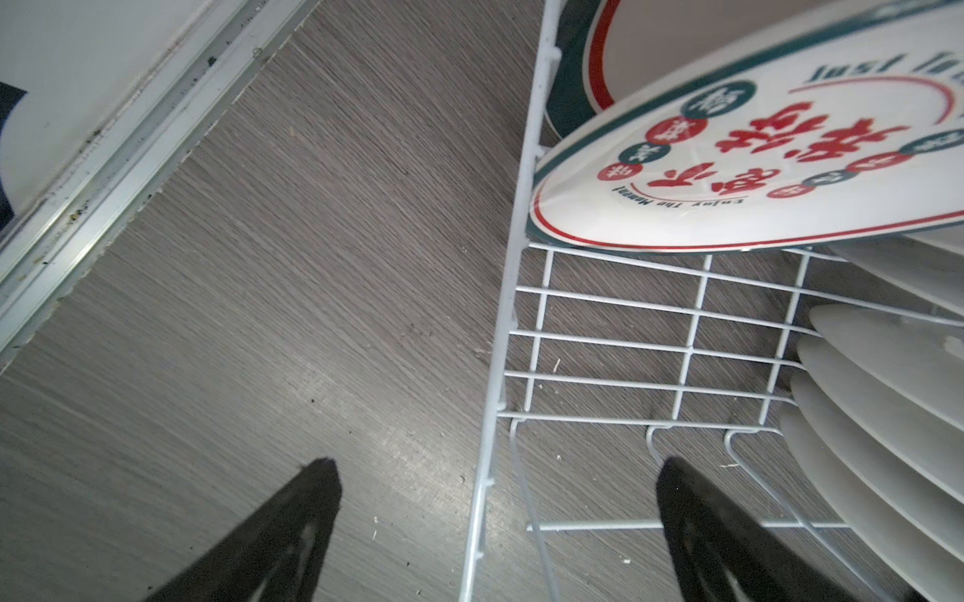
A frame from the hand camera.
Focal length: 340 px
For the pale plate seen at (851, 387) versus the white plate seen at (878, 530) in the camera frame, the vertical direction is up.
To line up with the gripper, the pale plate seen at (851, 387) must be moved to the left in this image.
